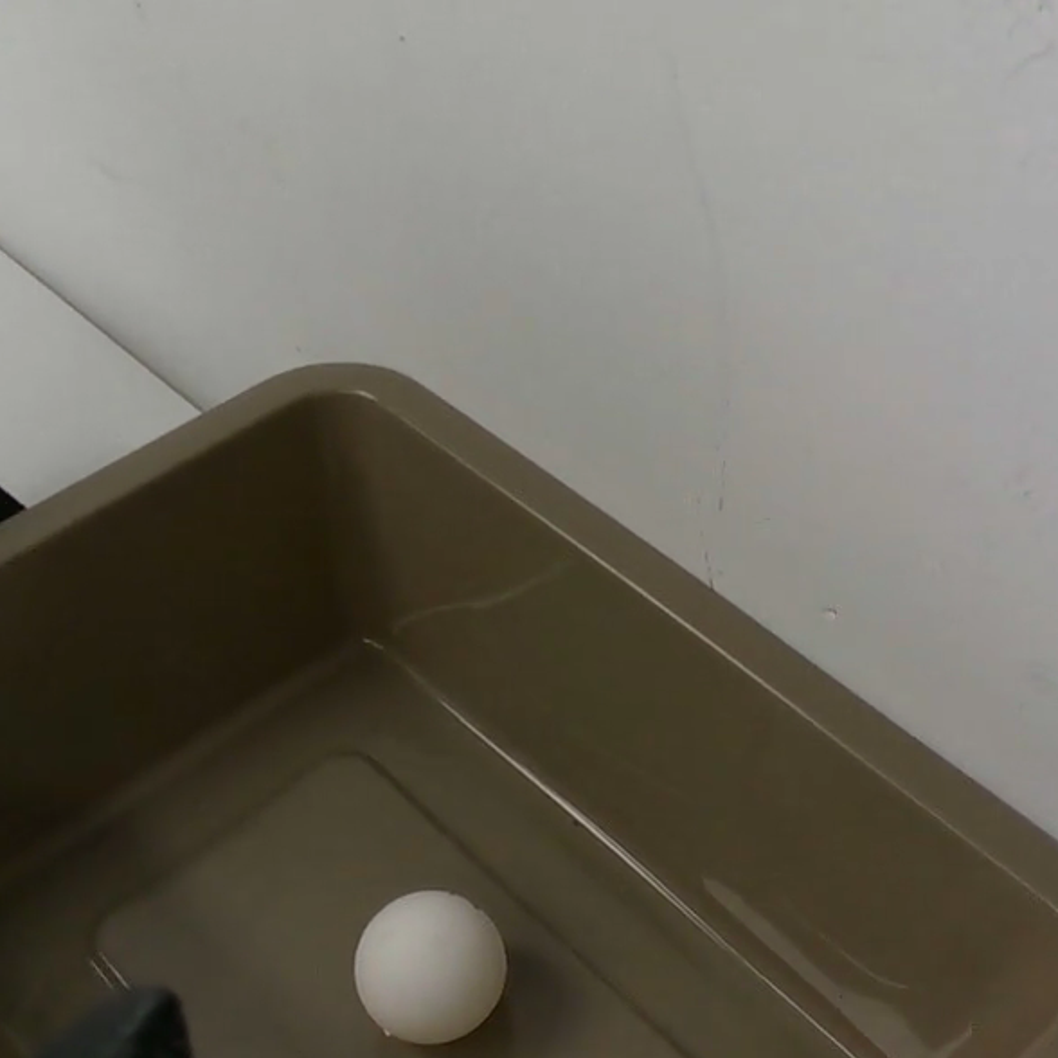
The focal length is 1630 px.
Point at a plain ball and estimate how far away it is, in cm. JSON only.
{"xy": [432, 956], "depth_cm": 42.0}
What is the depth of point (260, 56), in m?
0.44
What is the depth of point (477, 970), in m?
0.43
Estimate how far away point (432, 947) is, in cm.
42.1
